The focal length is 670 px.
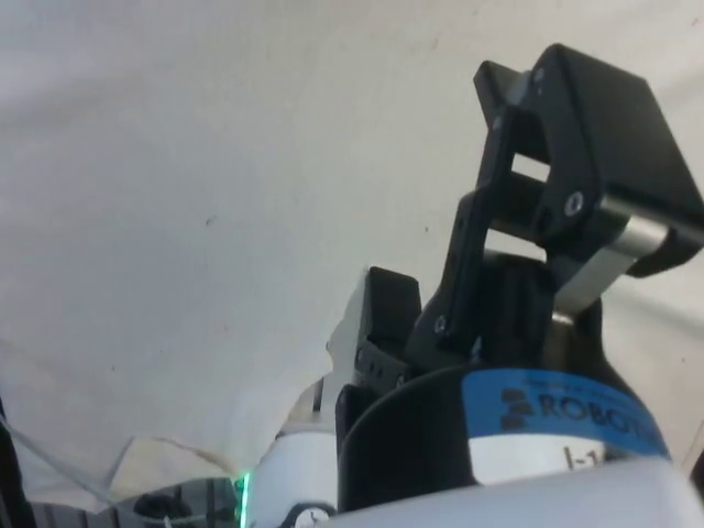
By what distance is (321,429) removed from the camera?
0.756 meters

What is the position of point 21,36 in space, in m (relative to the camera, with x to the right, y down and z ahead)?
(-0.257, -0.185, 0.521)

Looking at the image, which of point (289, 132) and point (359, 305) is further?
point (359, 305)

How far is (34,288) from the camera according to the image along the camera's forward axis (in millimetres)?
658

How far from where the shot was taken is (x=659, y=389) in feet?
2.500

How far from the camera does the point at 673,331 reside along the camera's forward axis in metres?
0.715

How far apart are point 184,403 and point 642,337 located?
0.504 meters

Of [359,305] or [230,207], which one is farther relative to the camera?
[359,305]

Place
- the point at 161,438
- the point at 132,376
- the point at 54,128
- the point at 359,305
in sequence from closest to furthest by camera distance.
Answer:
the point at 54,128 < the point at 359,305 < the point at 132,376 < the point at 161,438

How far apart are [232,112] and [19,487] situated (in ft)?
1.849

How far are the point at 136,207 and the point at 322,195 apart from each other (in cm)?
16.9

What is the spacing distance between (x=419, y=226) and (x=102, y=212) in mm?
292

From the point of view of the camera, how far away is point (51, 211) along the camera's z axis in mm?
610

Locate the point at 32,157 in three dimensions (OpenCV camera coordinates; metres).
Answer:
(-0.276, -0.101, 0.579)

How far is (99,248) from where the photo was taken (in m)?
0.634

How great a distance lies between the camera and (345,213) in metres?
0.623

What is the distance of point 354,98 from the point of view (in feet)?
1.839

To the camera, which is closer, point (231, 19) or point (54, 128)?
point (231, 19)

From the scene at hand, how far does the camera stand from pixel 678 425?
2.611ft

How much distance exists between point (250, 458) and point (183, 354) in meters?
0.151

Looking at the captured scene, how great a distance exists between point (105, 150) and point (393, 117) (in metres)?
0.249

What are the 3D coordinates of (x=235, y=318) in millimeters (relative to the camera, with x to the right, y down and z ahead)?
(-122, 44, 688)

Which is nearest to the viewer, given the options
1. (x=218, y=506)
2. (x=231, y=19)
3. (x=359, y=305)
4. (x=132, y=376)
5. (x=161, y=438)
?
(x=231, y=19)
